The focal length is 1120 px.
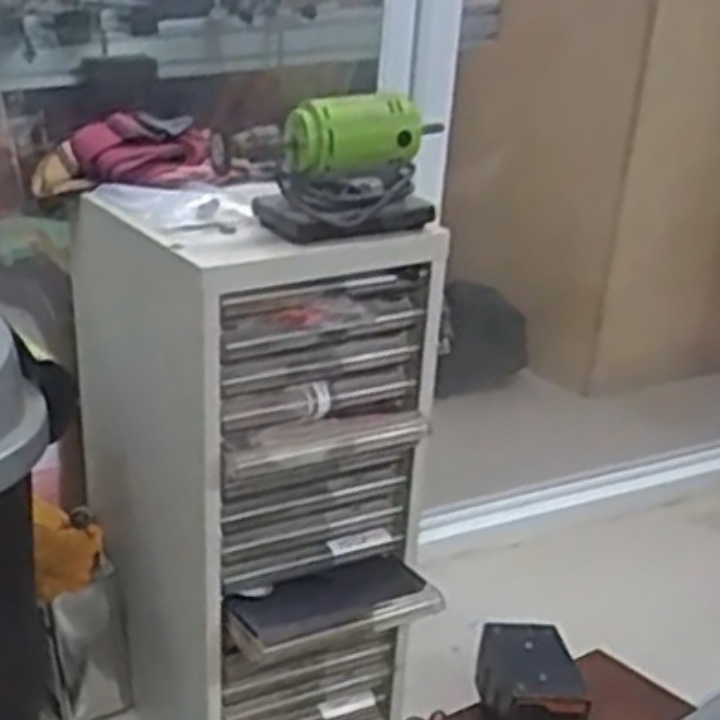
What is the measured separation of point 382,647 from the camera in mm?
1368

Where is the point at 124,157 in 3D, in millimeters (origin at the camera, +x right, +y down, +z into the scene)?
(-273, -229, 1304)

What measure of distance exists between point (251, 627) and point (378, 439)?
0.254 metres

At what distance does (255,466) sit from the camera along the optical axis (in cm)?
114.8

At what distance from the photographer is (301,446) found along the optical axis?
1.151 metres

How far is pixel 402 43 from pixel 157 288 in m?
0.553

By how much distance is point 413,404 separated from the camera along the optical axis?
4.091 feet

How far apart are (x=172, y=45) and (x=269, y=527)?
0.820 m

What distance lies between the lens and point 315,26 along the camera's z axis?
1.835m

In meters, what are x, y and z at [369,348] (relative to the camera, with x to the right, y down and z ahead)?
(0.006, -0.009, 1.213)

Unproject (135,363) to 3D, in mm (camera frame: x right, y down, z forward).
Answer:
(-258, 3, 1271)

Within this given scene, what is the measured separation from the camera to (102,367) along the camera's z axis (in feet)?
4.532

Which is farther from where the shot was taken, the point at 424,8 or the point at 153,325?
the point at 424,8

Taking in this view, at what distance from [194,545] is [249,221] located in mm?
346

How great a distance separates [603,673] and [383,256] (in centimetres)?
83.6

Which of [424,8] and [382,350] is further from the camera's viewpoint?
[424,8]

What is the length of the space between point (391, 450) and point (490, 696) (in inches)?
16.80

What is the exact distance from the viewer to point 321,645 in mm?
1363

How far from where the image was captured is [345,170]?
3.835 ft

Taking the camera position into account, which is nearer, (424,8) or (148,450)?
(148,450)

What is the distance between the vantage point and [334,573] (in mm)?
1293
